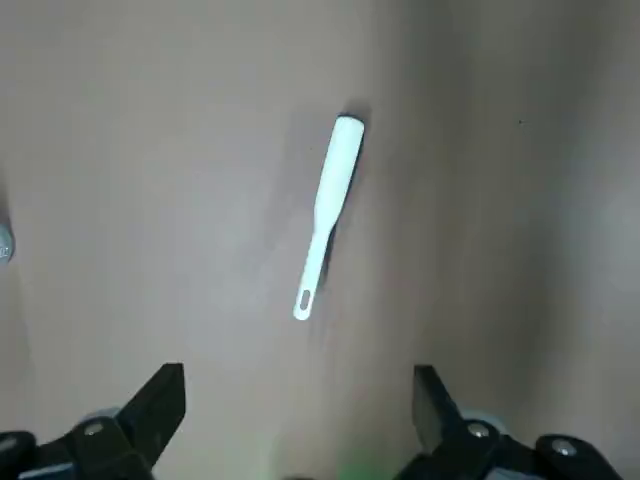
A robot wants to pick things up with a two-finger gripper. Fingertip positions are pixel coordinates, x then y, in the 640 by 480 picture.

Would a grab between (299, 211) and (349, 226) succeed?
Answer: Yes

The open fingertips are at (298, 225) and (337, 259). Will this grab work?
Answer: Yes

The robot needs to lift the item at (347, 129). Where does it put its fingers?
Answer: [[306, 211], [343, 221]]

